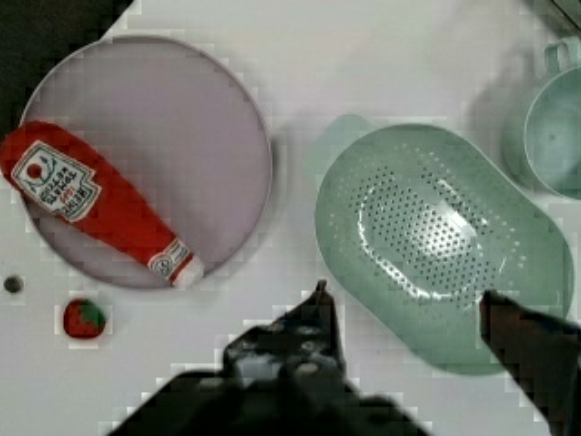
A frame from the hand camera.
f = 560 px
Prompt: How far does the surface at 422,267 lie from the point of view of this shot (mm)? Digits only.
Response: 526

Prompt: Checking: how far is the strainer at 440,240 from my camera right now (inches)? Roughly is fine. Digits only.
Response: 21

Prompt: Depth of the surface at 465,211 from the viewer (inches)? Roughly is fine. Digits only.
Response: 20

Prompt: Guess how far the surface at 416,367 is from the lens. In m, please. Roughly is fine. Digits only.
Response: 0.57

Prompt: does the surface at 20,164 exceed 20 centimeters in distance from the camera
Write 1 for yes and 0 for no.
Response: 1

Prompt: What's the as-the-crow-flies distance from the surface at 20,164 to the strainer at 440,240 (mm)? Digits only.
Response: 380

